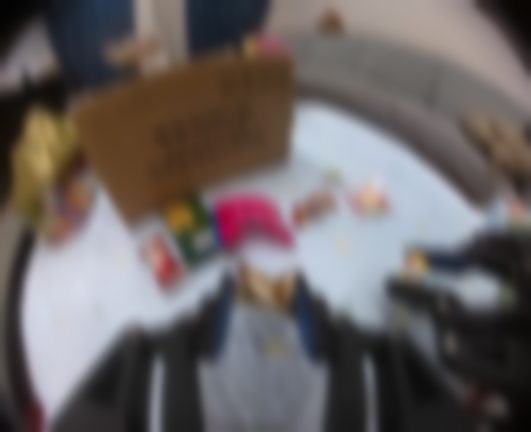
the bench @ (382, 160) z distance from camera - 29 centimeters
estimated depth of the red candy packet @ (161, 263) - 16 centimeters
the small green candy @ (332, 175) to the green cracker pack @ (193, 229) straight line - 18 centimeters
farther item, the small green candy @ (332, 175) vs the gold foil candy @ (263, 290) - the small green candy
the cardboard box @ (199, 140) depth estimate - 19 centimeters
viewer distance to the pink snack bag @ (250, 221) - 17 centimeters
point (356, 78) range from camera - 92 centimeters
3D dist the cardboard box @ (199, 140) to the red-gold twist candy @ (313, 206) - 13 centimeters
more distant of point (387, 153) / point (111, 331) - point (387, 153)
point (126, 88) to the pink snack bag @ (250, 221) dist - 16 centimeters
